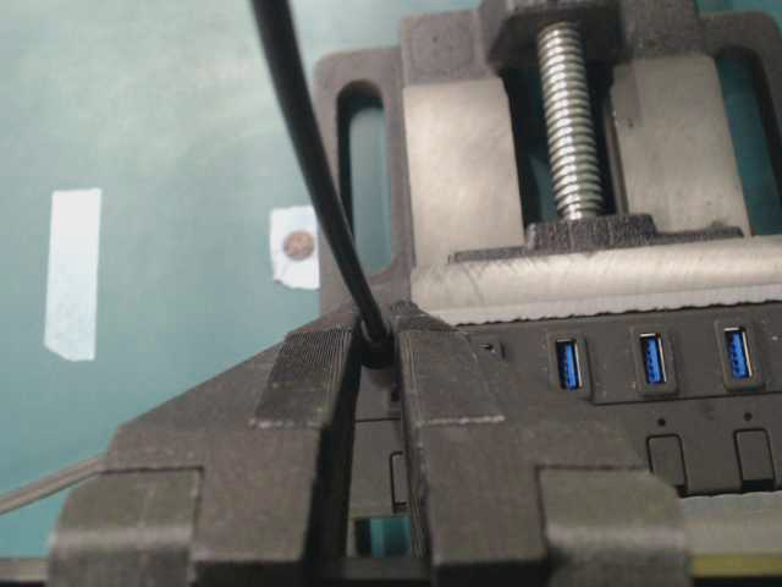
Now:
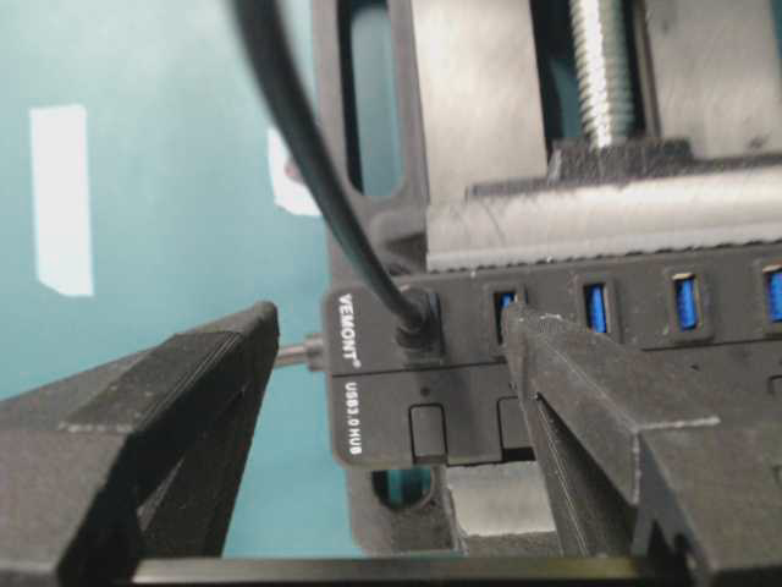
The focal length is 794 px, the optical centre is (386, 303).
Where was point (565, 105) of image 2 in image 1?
[543, 195]
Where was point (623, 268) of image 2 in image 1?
[593, 327]
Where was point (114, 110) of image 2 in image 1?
[128, 193]
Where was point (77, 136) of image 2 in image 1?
[93, 215]
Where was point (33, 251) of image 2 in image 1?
[42, 319]
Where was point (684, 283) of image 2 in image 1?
[650, 341]
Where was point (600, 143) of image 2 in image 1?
[571, 217]
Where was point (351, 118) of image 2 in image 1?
[346, 203]
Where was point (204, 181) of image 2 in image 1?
[208, 258]
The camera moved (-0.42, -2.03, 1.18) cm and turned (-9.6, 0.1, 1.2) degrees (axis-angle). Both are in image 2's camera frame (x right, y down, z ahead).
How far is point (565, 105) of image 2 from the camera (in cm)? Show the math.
Same point in image 1: (543, 195)
Lens distortion: small
Without the rotation = (543, 195) rotated by (9.6, -0.1, -1.2) degrees = (544, 52)
Disparity in y = 52 − 105 = -53 px
Pixels from centre = 52 − 303 = -251 px
Depth = (focal length × move down − pixels from centre × move ahead) ÷ disparity = (794 × (-2.03) − (-251) × 1.18) ÷ (-53) = (-1611.82 − (-296.18)) ÷ (-53) = -1315.64 ÷ (-53) = 24.8 cm
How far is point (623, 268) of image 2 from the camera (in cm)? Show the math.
Same point in image 1: (593, 327)
Lens distortion: small
Without the rotation = (593, 327) rotated by (9.6, -0.1, -1.2) degrees = (593, 189)
Disparity in y = 189 − 268 = -79 px
Pixels from centre = 189 − 303 = -114 px
Depth = (focal length × move down − pixels from centre × move ahead) ÷ disparity = (794 × (-2.03) − (-114) × 1.18) ÷ (-79) = (-1611.82 − (-134.52)) ÷ (-79) = -1477.3 ÷ (-79) = 18.7 cm
